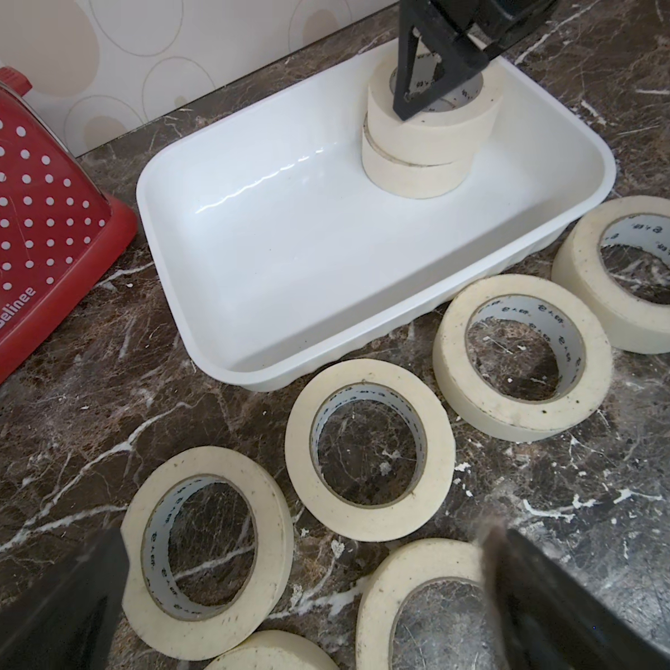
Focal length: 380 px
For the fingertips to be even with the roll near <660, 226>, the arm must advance 246 millimetres.
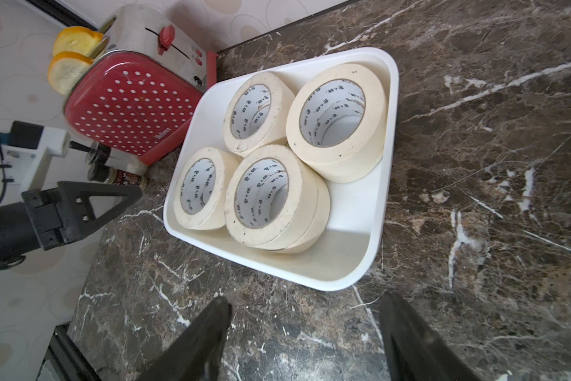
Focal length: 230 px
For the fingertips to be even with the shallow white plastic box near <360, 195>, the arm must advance 185 millimetres.
